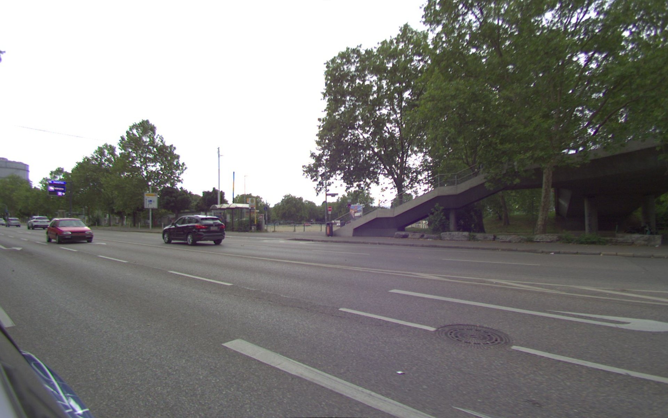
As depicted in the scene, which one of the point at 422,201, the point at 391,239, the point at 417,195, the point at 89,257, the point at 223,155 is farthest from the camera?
the point at 223,155

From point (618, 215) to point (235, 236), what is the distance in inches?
1898

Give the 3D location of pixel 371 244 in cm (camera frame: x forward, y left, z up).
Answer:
(2077, -254, -213)

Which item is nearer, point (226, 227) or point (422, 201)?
point (226, 227)

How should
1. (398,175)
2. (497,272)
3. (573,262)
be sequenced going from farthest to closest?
(398,175) > (573,262) > (497,272)

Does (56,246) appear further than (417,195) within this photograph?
No

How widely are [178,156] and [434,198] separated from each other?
128 feet

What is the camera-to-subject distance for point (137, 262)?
10.8 metres

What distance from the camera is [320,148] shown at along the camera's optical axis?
28.9 meters

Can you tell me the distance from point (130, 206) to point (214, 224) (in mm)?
34694

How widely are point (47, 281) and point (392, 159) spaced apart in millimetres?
30323

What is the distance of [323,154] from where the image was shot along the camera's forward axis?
30.9 m

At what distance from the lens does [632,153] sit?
60.3 feet

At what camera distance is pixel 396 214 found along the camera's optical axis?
81.2 ft

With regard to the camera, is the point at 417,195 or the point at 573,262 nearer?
the point at 573,262

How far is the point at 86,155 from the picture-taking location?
5855 cm

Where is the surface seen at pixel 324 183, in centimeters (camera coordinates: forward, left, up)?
(3262, 40, 221)

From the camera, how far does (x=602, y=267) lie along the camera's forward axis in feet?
32.6

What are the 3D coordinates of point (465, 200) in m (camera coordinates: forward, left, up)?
(23.77, -9.36, 0.52)

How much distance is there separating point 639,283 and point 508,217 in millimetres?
45216

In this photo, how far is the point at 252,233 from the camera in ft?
103

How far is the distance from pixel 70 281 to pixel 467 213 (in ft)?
90.7

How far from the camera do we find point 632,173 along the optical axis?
20.3 metres
